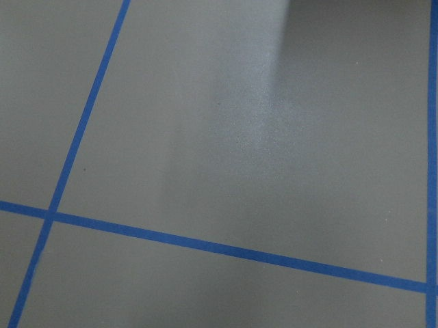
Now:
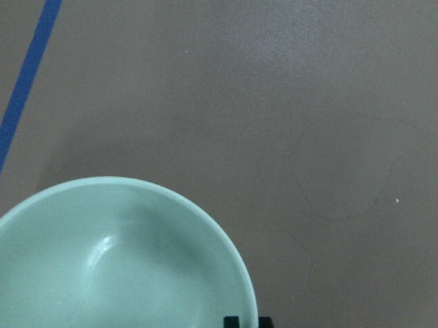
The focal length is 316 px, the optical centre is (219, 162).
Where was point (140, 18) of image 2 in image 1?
[74, 302]
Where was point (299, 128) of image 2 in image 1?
out of view
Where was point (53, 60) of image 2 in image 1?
out of view
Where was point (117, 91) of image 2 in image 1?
out of view
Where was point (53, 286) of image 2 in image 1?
out of view
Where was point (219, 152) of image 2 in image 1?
out of view
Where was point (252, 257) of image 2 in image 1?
out of view
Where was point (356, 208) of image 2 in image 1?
out of view
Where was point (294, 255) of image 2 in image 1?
out of view
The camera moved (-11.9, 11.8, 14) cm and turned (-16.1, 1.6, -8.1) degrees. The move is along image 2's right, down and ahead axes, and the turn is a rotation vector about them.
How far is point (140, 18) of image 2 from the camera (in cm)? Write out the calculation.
Same point in image 1: (74, 302)
Lens distortion: small
With the camera's turn undone = (74, 302) rotated by (16.1, -1.6, 8.1) degrees = (62, 186)
Parallax in y = 186 - 18 = 168 px
Pixels from centre = 186 - 162 = 24 px
Depth = (focal length * move down - pixels from centre * move ahead) / parallax = (316 * 11.8 - 24 * 14) / 168 = (3728.8 - 336) / 168 = 3392.8 / 168 = 20.2 cm
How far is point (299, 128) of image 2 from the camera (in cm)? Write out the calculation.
Same point in image 1: out of view, so can't triangulate
Depth by eye ≈ 20.1 cm
